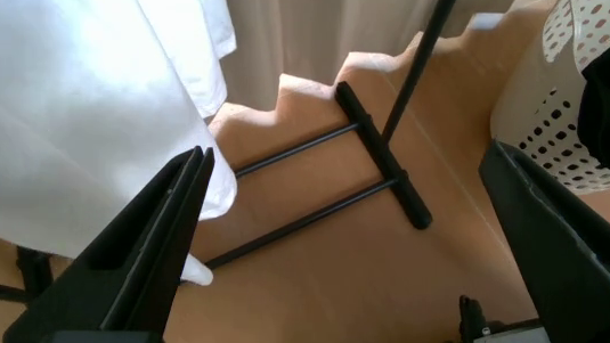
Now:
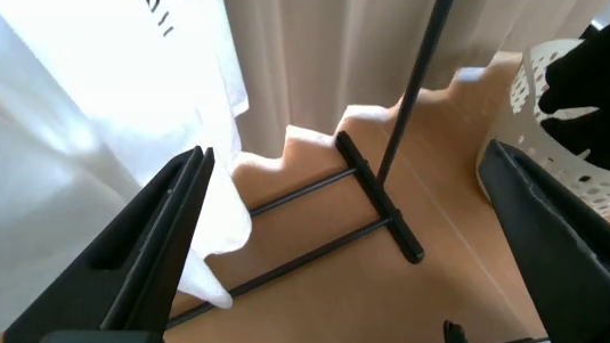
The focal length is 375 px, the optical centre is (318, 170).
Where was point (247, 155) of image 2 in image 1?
[235, 107]
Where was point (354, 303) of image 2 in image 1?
[353, 272]
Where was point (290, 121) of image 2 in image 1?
[284, 69]
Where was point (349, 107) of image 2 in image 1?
[350, 55]
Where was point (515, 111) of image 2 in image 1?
[550, 60]
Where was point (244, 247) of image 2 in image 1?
[229, 212]
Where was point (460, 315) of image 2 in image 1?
[473, 287]
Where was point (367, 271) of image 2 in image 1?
[369, 238]
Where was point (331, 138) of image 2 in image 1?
[330, 89]
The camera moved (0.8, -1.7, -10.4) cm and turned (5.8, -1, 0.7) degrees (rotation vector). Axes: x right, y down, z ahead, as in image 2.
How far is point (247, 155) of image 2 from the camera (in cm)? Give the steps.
In image 1: (235, 107)
Lens distortion: small
Without the rotation = (235, 107) rotated by (-5.8, 1, -0.7) degrees = (242, 147)
Disparity in y = 147 - 155 = -8 px, too small to triangulate
Estimated depth ≈ 100.3 cm
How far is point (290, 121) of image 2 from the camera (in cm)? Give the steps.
In image 1: (284, 69)
Lens distortion: small
Without the rotation = (284, 69) rotated by (-5.8, 1, -0.7) degrees = (290, 109)
Disparity in y = 109 - 121 = -12 px
Pixels from centre = 109 - 170 = -61 px
Depth = (focal length * move down - pixels from centre * move ahead) / disparity = (375 * (-1.7) - (-61) * (-10.4)) / (-12) = (-637.5 - 634.4) / (-12) = -1271.9 / (-12) = 106.0 cm
